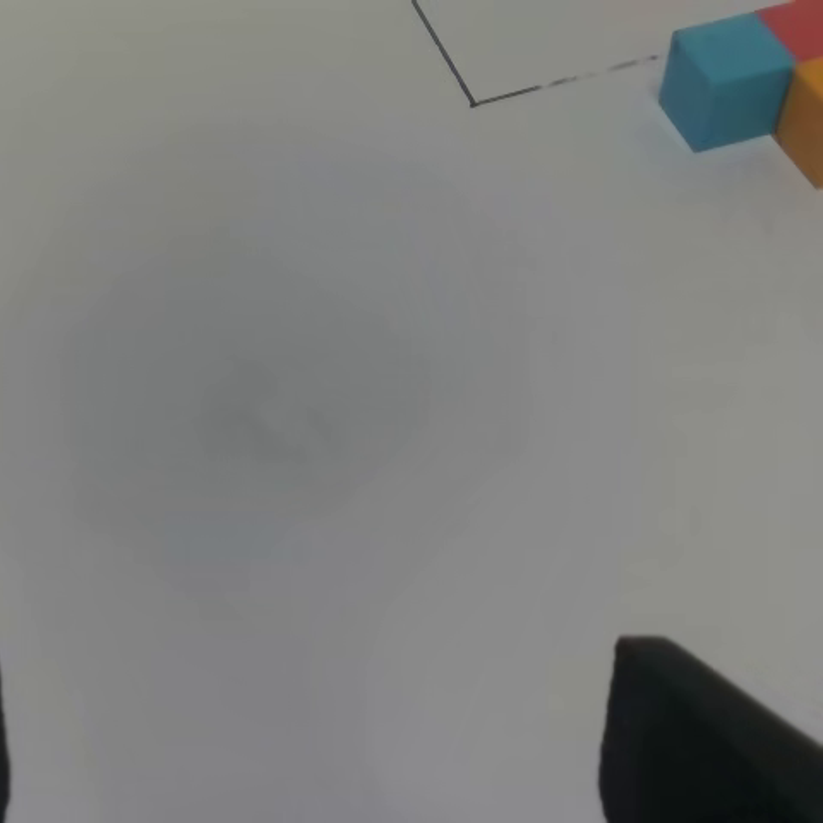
* **Wrist image vertical direction from the tool axis for the teal-blue cube at 724,84:** up
* **the teal-blue cube at 724,84 L-R distance from jaws:** 17.5 cm right
* **the teal-blue cube at 724,84 distance along gripper axis:** 33.7 cm
